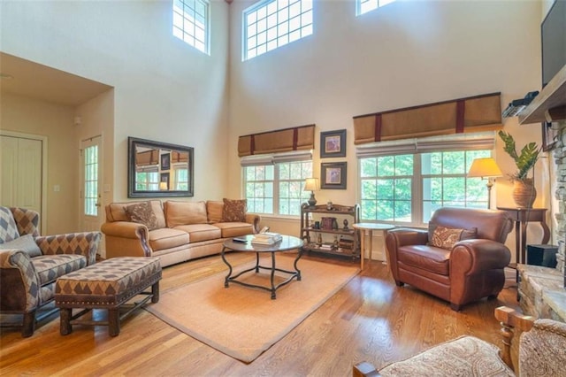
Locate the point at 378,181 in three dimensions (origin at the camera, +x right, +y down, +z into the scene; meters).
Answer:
(1.54, -0.11, 4.23)

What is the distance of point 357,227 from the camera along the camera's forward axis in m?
3.55

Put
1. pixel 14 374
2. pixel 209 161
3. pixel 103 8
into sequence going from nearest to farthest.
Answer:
pixel 14 374
pixel 103 8
pixel 209 161

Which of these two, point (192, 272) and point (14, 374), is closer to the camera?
point (14, 374)

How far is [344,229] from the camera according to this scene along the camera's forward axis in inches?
164

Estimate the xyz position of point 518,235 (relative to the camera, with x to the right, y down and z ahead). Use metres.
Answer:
(2.61, 0.52, 2.91)

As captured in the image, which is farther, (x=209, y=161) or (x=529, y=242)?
(x=209, y=161)

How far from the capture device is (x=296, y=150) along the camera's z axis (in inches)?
194

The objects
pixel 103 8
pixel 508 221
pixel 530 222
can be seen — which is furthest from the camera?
pixel 103 8

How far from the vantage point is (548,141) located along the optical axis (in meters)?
2.74

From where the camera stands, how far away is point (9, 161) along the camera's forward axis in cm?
416

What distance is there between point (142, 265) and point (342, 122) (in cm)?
361

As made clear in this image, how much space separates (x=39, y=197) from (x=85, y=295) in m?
3.78

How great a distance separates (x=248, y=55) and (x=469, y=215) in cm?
517

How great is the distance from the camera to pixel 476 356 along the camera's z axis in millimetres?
1008

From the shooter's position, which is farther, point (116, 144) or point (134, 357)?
point (116, 144)

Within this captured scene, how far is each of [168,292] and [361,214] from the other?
304cm

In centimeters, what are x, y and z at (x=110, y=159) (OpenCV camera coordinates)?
(-266, -44, 407)

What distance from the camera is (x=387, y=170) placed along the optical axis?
13.6 ft

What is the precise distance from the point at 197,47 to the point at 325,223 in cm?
436

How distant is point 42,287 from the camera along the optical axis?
2.07 meters

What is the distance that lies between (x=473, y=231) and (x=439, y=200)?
3.67ft

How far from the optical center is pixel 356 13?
4359 mm
